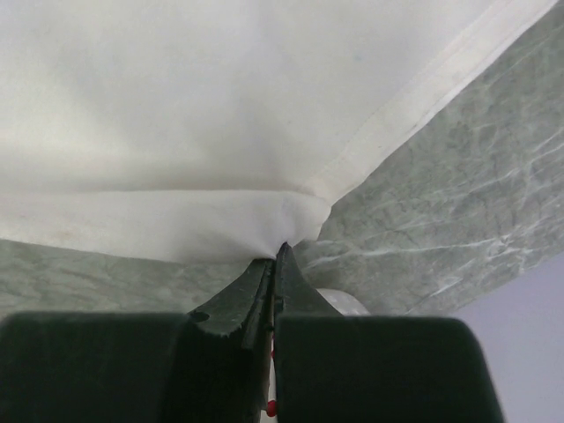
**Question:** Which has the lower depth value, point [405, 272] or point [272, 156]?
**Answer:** Point [272, 156]

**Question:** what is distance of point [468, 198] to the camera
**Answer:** 22.4 centimeters

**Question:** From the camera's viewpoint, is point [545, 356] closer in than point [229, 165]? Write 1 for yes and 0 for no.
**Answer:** 0

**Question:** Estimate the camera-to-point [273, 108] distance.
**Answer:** 13.9 centimeters

